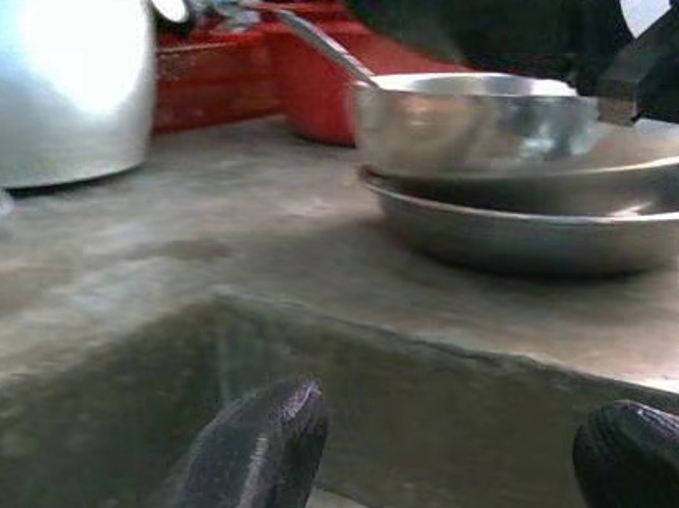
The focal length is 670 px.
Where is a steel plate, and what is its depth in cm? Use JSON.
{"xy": [566, 221], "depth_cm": 23.6}
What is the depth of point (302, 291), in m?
0.251
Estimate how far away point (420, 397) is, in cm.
22.3
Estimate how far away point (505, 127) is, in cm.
24.1
